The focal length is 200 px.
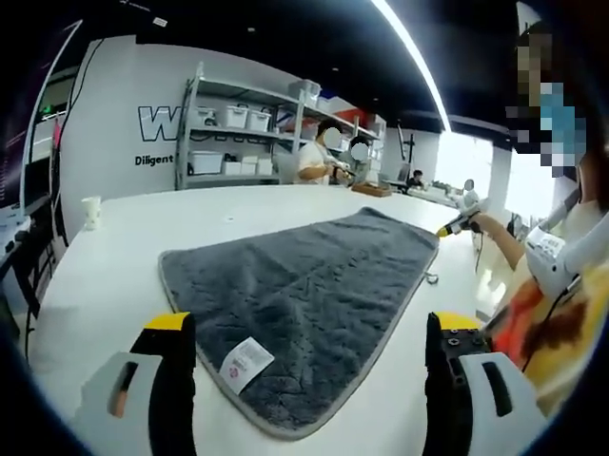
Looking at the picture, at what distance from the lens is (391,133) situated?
17.295 feet

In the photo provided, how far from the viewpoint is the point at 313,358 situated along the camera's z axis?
16.3 centimetres

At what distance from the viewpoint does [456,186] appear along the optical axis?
172.59 inches

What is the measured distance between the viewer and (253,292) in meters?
0.254

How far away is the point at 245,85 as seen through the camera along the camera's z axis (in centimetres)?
186.6

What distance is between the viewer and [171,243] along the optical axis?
1.151 ft

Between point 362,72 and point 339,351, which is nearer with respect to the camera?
point 339,351

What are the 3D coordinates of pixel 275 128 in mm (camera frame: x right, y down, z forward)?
(-480, -1450, 2668)

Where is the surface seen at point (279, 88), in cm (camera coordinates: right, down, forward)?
(-48.5, -232.4, 276.0)

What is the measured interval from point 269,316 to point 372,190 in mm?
1395

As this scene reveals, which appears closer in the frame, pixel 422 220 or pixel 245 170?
pixel 422 220

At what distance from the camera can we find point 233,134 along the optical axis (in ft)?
8.284

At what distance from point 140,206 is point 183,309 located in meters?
0.646

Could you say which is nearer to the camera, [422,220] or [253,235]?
[253,235]

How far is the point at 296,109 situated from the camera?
9.090 feet

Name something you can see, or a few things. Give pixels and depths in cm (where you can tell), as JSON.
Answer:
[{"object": "ceiling strip", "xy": [410, 47]}, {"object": "grey towel", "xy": [314, 295], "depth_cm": 26.4}]

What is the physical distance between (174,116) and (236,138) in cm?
100.0

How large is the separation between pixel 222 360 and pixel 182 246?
27.9 centimetres
